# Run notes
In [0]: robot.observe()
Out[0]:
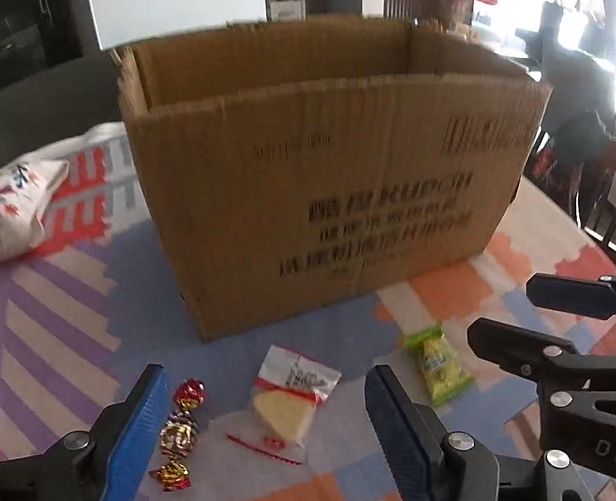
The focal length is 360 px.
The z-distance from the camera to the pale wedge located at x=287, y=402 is 17.5 cm.
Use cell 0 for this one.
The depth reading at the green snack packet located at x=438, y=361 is 19.2 cm.
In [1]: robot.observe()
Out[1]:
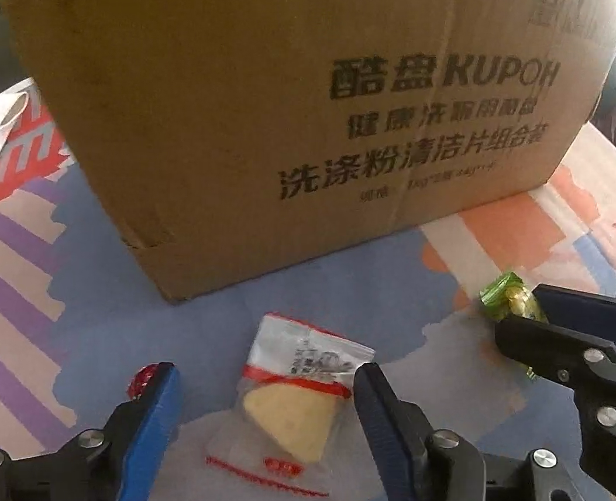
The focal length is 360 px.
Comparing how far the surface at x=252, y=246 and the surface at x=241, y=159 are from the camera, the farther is the surface at x=252, y=246.
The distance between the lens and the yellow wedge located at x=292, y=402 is 11.2 cm.
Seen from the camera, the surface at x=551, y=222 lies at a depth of 17.4 cm.
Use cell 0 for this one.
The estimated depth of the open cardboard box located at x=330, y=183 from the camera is 15.4 cm.
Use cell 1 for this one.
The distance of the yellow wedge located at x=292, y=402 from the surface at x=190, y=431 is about 4.0 cm.
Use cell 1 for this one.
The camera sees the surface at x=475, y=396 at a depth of 12.1 cm.
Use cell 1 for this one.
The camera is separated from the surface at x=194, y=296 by 14.4 cm.
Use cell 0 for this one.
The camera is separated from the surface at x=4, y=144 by 40.6 cm.
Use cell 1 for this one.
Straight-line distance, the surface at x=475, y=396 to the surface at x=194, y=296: 12.1 cm.
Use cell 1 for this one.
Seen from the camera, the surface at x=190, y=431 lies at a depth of 11.2 cm.
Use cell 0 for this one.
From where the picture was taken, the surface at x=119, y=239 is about 27.5 cm away.
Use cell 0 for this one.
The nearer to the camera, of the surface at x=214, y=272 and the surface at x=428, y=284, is the surface at x=214, y=272.
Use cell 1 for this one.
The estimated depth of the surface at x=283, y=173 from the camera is 10.3 cm.
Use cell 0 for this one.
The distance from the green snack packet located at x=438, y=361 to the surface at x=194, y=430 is 13.9 cm.
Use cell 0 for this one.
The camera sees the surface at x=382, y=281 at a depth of 23.5 cm.
